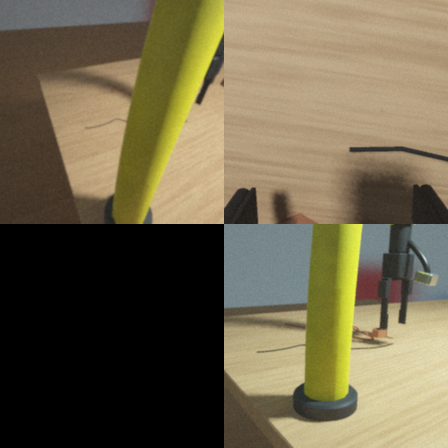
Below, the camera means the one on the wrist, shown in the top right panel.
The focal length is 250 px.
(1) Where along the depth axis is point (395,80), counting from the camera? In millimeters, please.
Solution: roughly 152 millimeters
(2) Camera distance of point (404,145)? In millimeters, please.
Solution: roughly 162 millimeters
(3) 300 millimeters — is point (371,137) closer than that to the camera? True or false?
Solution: true
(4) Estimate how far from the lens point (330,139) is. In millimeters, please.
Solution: roughly 162 millimeters
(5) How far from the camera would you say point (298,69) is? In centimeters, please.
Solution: roughly 15.1 centimeters
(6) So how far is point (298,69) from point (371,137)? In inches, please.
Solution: roughly 2.5 inches
